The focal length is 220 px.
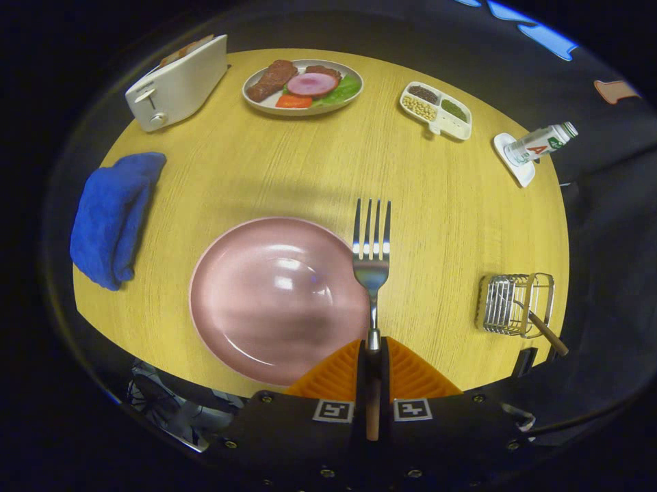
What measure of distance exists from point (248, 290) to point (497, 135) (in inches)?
24.78

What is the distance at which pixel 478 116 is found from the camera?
1.273 feet

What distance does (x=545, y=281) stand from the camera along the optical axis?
12.94 inches

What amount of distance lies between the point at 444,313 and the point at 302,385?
275mm

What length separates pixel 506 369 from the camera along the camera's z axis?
28.5cm

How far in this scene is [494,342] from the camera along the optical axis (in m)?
0.29

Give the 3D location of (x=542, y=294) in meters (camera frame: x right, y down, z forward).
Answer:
(0.477, 0.127, 0.324)

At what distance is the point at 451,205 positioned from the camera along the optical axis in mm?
318

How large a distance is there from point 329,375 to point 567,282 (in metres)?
0.71

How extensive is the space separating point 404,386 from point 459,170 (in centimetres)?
40.1

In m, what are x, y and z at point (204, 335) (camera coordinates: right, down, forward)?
(-0.149, 0.112, 0.211)

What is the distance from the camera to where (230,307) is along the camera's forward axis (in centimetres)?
24.0

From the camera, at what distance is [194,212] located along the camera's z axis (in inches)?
10.32

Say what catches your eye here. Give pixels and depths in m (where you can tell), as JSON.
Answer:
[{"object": "wire cutlery holder", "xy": [514, 304]}, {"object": "pink plate", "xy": [261, 301], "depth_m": 0.248}, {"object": "handle", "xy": [548, 333], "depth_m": 0.172}, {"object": "fork", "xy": [371, 263], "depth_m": 0.142}]

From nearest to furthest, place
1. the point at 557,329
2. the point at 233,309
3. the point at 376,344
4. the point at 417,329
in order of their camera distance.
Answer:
1. the point at 376,344
2. the point at 233,309
3. the point at 417,329
4. the point at 557,329

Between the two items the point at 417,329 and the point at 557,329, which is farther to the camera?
the point at 557,329

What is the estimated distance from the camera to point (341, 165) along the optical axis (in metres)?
0.30

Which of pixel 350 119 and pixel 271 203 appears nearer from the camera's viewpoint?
pixel 271 203
